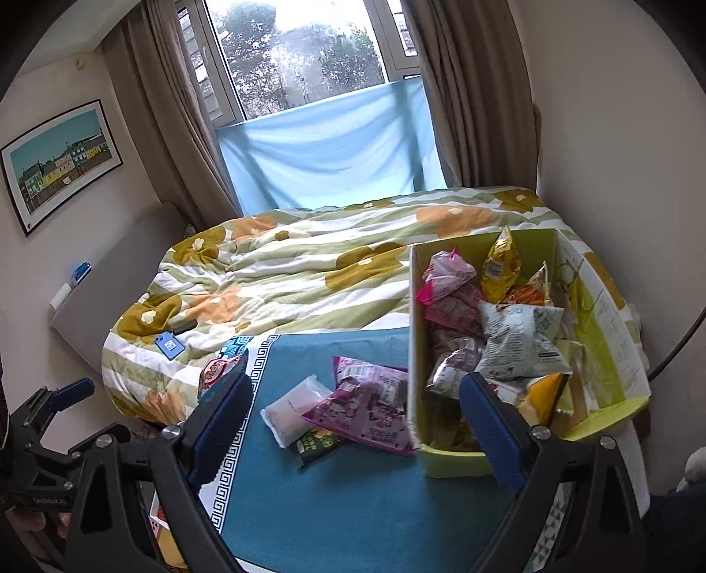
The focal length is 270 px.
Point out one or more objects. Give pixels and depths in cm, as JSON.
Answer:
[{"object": "purple packet", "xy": [366, 406], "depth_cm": 29.3}]

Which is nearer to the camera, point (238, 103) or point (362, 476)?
point (362, 476)

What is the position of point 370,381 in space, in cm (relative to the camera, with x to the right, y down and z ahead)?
(1.9, 9.2, 29.7)

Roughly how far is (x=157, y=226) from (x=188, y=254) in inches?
16.44

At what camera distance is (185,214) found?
4.585ft

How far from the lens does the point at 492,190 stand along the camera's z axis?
1.091 m

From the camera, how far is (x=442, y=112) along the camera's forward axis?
0.975m

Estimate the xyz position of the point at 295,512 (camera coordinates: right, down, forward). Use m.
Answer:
(-0.073, 0.266, 0.257)

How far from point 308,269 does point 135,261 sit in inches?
38.17

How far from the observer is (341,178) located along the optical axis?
1418 mm

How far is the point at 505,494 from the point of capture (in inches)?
8.27

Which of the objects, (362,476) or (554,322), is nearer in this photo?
(554,322)

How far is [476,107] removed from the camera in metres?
0.951

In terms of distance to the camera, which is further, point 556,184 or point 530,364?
point 556,184

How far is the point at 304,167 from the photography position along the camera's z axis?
1385 millimetres

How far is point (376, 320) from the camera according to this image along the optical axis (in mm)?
692

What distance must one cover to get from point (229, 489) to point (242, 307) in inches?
27.76

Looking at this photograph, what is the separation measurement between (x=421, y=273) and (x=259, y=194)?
145.5cm
